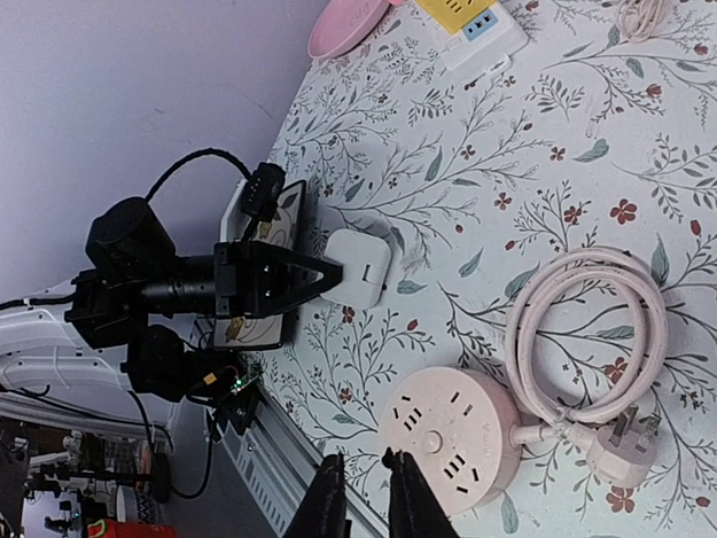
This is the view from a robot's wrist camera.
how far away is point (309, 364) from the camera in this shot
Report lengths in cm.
approximately 40 centimetres
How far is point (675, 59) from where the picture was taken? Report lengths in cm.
approximately 18 centimetres
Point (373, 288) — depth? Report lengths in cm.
approximately 34 centimetres
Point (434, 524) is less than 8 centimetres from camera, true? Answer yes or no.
yes
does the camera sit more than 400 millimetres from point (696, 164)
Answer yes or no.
no
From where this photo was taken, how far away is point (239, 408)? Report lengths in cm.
approximately 47 centimetres
